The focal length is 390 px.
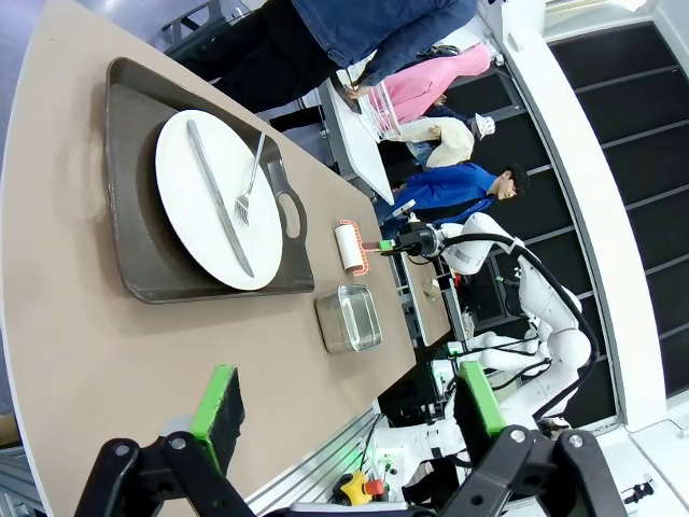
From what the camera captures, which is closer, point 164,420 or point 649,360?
point 164,420

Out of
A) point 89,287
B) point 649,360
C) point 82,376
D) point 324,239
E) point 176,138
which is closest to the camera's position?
point 82,376

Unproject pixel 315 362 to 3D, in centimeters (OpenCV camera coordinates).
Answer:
(-4.6, 16.3, 63.8)

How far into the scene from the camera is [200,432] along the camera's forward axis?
0.113m

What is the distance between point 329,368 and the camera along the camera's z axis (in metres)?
0.674

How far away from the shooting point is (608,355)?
4034mm

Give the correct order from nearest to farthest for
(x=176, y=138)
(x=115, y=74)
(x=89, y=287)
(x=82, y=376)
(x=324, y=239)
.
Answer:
(x=82, y=376), (x=89, y=287), (x=115, y=74), (x=176, y=138), (x=324, y=239)

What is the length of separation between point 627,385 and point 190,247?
5.129m

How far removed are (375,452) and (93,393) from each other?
945 millimetres

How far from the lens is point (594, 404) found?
13.325 feet

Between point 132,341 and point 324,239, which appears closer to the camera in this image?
point 132,341

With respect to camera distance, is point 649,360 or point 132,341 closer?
point 132,341

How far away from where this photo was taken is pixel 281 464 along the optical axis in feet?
1.500

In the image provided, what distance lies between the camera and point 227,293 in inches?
18.00

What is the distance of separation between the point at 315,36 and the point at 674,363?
519.2cm

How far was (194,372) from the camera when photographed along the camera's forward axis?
15.09 inches

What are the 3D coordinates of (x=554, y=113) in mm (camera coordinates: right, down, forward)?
(2678, -1908, 4207)

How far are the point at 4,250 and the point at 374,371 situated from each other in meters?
0.771

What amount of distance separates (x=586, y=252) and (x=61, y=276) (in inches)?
203.08

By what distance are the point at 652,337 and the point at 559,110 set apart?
306.3 cm

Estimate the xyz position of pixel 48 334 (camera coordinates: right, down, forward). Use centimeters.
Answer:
(-23.1, 5.5, 24.2)

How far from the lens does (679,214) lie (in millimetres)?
3518

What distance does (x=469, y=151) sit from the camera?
3.355 m
